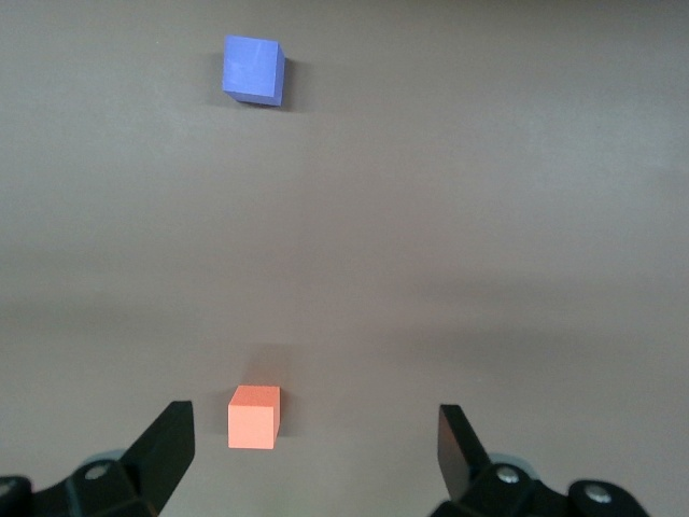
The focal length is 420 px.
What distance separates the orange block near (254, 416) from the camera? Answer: Around 21.9 in.
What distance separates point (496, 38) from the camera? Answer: Around 20.8 in.
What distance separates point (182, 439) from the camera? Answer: Around 5.6 in.
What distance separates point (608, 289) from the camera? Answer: Around 23.3 in.
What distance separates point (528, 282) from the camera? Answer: Around 23.2 in.
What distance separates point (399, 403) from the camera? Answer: Around 24.3 in.
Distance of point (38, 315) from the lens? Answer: Around 22.9 in.
